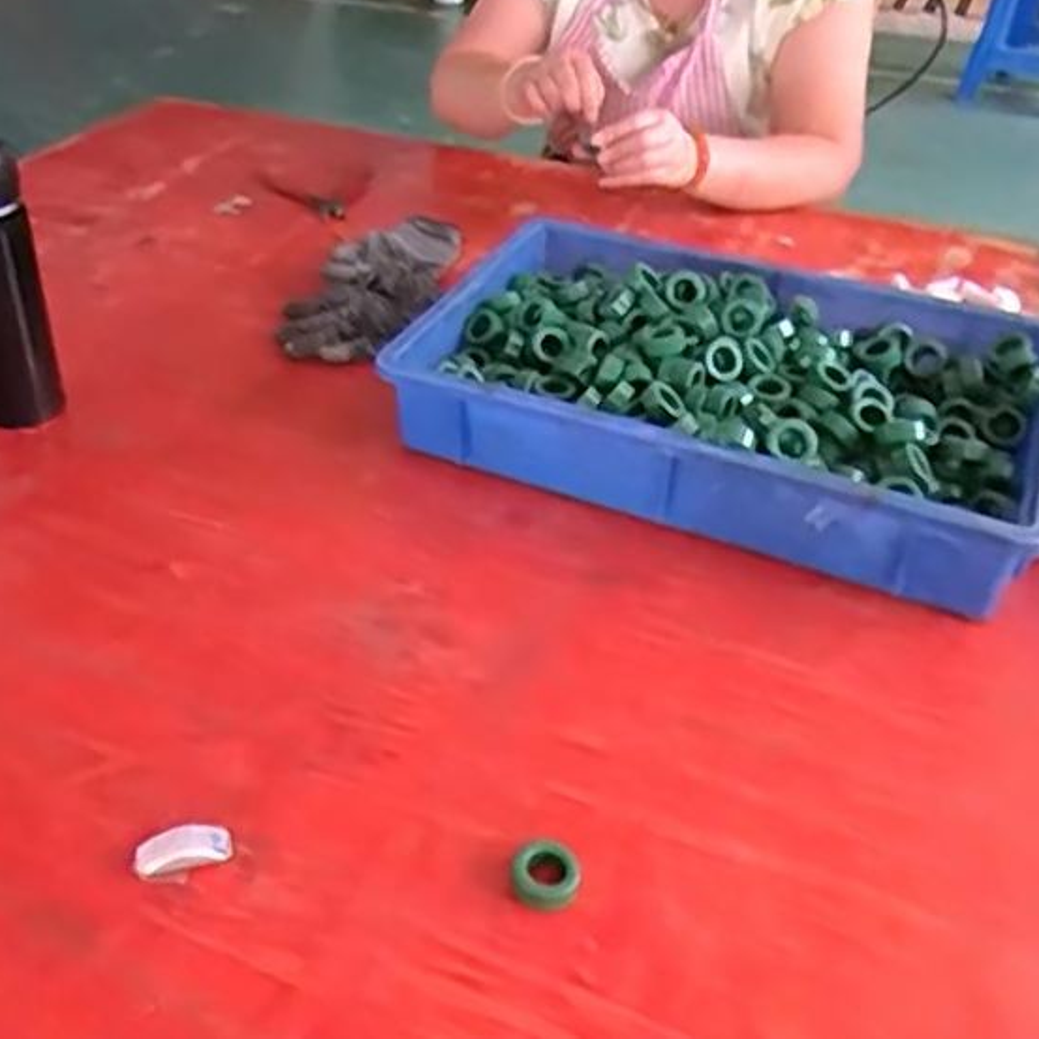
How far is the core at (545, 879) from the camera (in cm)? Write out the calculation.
Edge pixels: (545, 838), (545, 911)
Physical size ~ 3.4 cm
Size in the image = 911 - 838 = 73 px
Focal length ~ 1130 px
Distance = focal length * physical size / size in the image = 1130 * 3.4 / 73 = 52.6 cm
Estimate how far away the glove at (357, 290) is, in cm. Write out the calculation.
Edge pixels: (294, 359), (443, 221)
Physical size ~ 18.4 cm
Size in the image = sqrt((443 - 294)**2 + (359 - 221)**2) = 203 px
Distance = focal length * physical size / size in the image = 1130 * 18.4 / 203 = 102.4 cm
